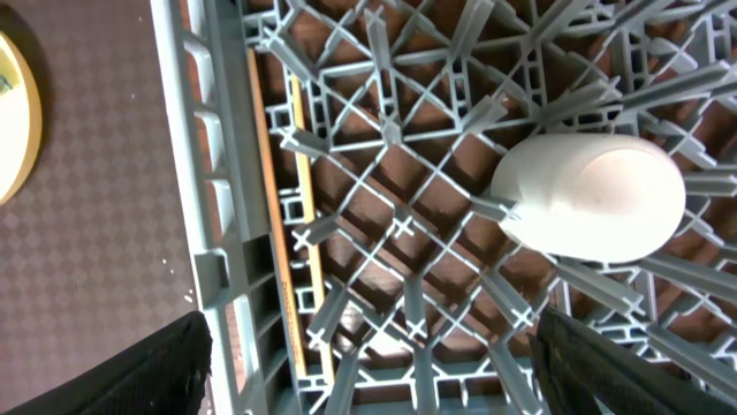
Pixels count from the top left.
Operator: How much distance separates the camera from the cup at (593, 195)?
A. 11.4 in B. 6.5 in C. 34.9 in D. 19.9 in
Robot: B. 6.5 in
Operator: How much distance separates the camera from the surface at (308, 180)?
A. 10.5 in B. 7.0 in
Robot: A. 10.5 in
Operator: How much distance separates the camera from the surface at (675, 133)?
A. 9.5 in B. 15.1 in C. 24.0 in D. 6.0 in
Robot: A. 9.5 in
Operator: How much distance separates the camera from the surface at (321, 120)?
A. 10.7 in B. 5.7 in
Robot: A. 10.7 in
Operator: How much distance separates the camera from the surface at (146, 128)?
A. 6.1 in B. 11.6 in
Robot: B. 11.6 in
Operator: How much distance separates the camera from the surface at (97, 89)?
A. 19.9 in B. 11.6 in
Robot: B. 11.6 in
